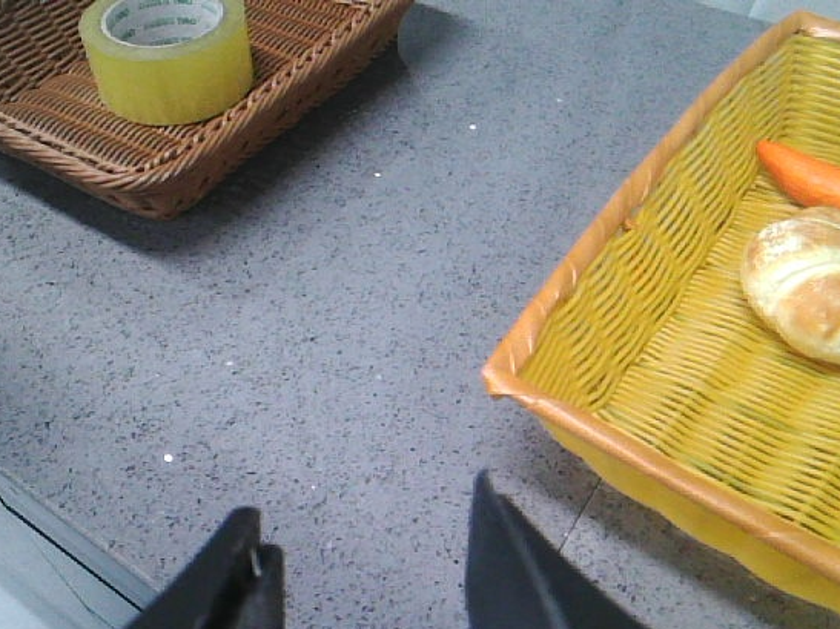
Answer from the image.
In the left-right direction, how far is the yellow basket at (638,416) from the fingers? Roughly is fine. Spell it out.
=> Five inches right.
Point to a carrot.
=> (805,172)
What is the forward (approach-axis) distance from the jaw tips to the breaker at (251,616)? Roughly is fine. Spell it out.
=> Can't see any breaker.
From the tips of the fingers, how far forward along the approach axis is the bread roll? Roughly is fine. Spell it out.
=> Ten inches.
